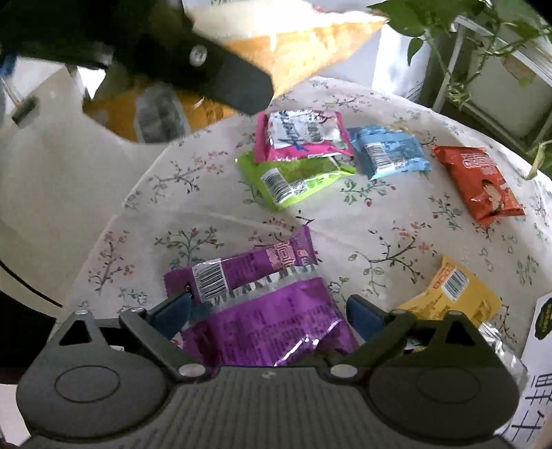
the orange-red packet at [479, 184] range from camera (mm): 175
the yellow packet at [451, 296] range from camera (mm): 138
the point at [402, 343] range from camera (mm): 70
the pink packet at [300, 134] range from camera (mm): 204
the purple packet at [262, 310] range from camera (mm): 116
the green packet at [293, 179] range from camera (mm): 197
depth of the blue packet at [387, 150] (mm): 210
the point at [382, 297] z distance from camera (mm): 161
